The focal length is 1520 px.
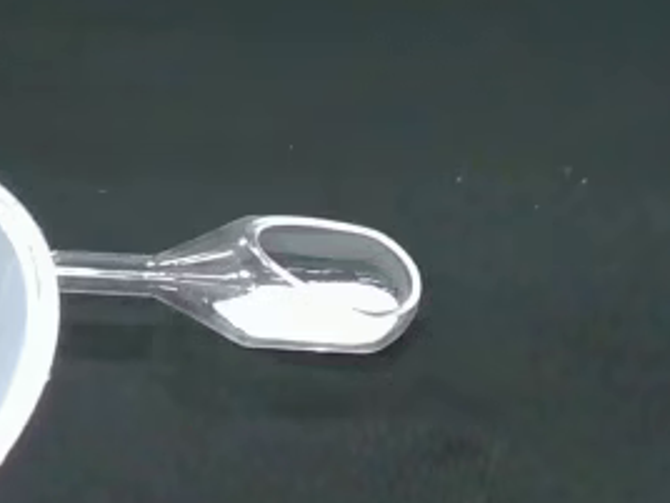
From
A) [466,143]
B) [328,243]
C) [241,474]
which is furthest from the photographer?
[466,143]

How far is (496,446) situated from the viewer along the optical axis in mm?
387

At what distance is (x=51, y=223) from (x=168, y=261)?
0.147 ft

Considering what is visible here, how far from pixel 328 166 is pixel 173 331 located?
0.260 ft

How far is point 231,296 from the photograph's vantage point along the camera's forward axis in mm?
412

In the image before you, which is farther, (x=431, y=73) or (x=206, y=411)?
(x=431, y=73)

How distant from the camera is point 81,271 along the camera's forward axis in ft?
1.385

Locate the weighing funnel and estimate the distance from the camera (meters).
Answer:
[306, 289], 0.414 meters

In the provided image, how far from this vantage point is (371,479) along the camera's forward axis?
14.93 inches

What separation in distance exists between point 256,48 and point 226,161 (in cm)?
5.6

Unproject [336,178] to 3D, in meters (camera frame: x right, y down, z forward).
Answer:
(0.000, -0.022, 0.457)

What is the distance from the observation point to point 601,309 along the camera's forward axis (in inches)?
16.56

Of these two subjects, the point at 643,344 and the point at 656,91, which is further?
the point at 656,91

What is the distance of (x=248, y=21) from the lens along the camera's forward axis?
1.679ft

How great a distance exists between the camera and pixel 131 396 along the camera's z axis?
0.396 m

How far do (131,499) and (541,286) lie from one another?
0.129 m

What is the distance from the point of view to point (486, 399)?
15.65 inches

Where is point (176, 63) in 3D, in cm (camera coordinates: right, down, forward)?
(-5.2, -6.2, 49.5)
